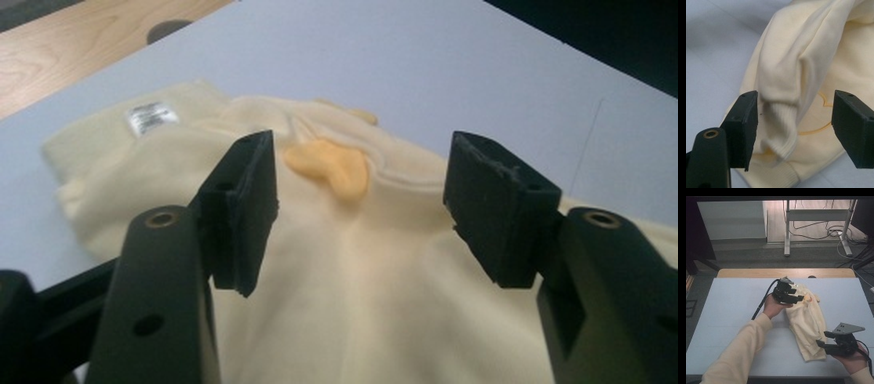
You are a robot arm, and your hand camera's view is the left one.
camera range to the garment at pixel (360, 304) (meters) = 0.160
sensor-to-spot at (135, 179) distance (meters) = 0.132
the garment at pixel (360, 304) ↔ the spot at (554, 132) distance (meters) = 0.219
